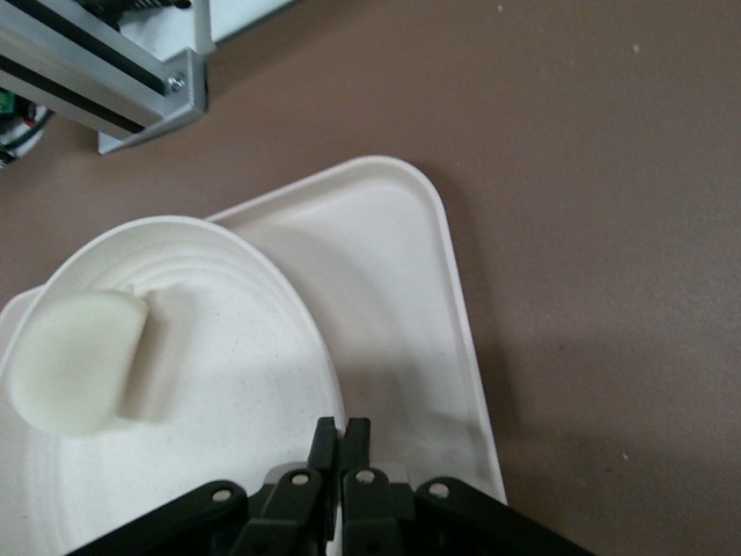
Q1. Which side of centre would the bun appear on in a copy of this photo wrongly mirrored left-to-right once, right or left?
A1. Right.

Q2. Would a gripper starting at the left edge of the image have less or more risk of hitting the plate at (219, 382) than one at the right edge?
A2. More.

